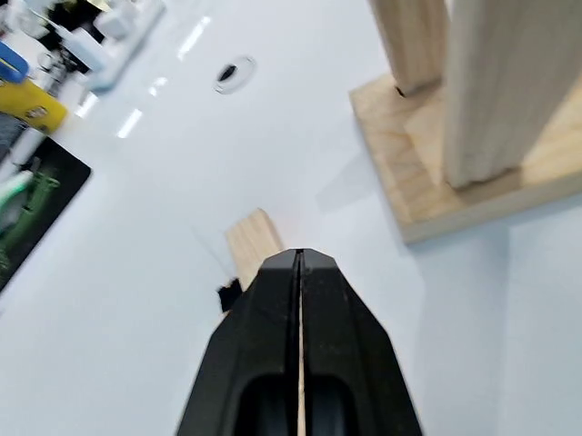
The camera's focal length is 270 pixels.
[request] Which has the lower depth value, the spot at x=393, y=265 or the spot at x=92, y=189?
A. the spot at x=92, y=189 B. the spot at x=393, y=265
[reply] B
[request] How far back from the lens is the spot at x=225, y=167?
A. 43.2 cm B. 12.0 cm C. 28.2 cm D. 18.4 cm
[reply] C
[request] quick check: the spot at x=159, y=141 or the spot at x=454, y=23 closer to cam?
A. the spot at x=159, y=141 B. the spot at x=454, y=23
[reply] B
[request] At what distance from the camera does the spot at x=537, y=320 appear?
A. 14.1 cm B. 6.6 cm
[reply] A
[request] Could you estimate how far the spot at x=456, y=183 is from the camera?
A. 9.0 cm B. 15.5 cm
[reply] B
